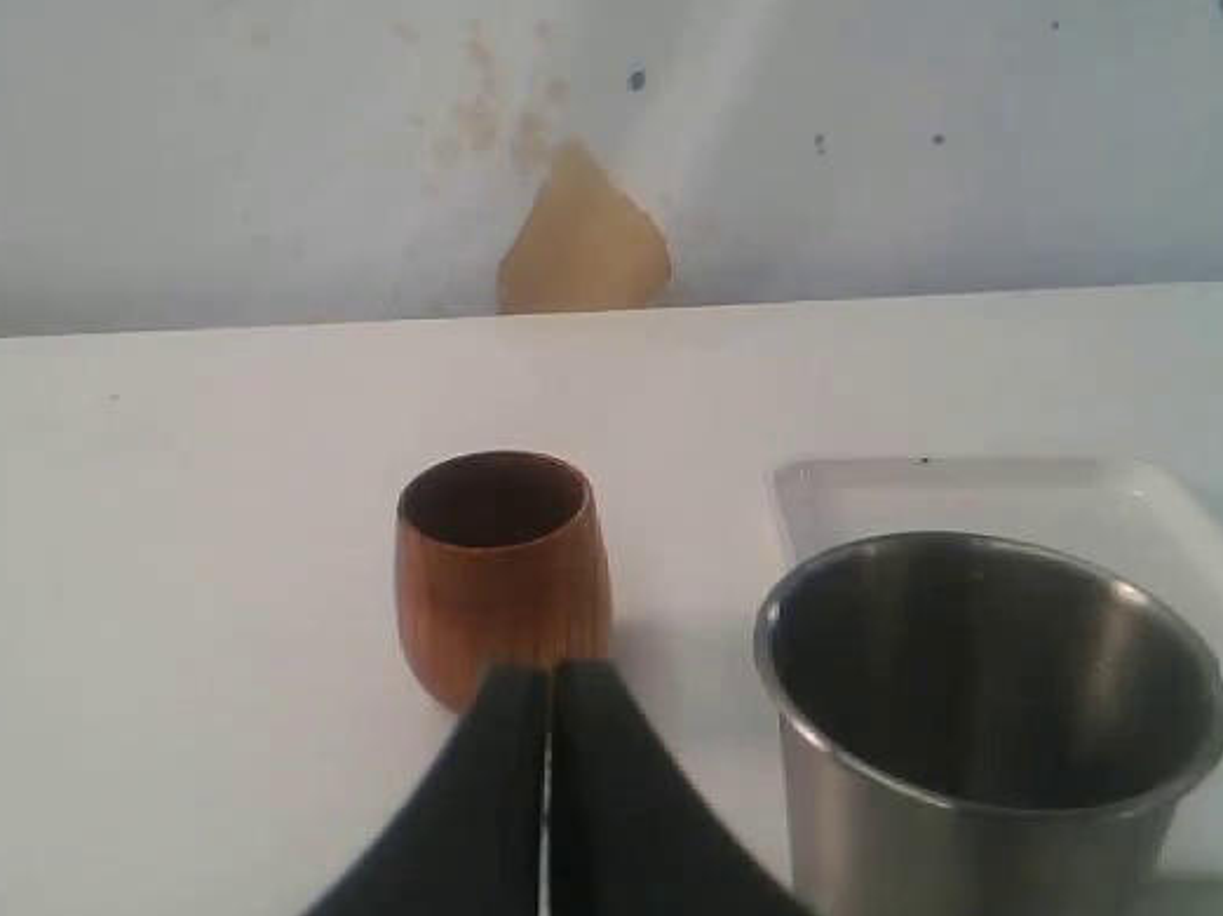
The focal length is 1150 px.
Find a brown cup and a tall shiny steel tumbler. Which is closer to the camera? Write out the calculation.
Brown cup: pixel (503, 581), depth ≈ 35.5 cm
Tall shiny steel tumbler: pixel (1005, 717), depth ≈ 31.7 cm
Compare the depths: 31.7 < 35.5
Answer: tall shiny steel tumbler
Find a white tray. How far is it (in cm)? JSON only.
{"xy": [1120, 515], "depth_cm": 49.9}
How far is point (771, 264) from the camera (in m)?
0.726
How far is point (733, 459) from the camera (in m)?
0.552
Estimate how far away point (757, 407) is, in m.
0.595
